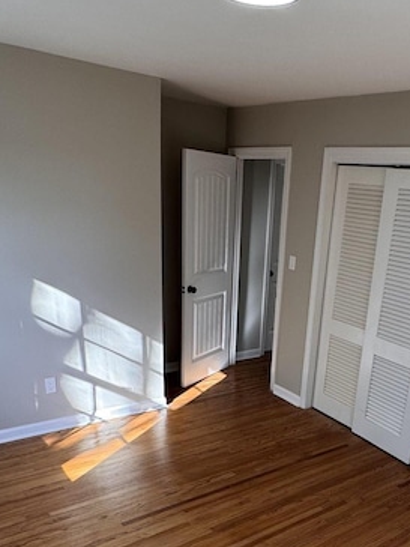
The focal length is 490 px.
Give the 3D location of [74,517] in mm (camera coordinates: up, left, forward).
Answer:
(-1360, 712, 2607)

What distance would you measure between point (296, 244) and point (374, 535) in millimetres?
2432

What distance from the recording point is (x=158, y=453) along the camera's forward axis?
10.9 ft

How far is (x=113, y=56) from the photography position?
130 inches

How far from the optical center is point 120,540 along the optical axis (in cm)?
240

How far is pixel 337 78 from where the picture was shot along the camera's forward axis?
10.4ft

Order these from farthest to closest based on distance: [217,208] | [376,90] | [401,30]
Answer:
[217,208], [376,90], [401,30]

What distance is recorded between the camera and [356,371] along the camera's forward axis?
3616mm

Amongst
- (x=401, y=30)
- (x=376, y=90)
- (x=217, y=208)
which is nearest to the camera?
(x=401, y=30)

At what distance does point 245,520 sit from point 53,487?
119 cm

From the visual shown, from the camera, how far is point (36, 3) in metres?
2.49

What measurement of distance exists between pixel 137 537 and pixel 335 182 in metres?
2.81

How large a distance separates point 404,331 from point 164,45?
7.12 feet

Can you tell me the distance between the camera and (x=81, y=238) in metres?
3.65

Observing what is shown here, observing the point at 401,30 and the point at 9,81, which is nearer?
the point at 401,30

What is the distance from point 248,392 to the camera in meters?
4.45

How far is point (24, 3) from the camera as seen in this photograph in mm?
2523

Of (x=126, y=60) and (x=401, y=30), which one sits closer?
(x=401, y=30)

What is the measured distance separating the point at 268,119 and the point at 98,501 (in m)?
3.31

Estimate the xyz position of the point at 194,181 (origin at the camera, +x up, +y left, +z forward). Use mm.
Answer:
(676, 33, 4349)

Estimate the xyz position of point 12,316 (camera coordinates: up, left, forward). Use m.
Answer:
(-0.34, 1.21, 3.45)

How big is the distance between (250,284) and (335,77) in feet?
8.56

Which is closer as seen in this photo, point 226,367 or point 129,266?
point 129,266
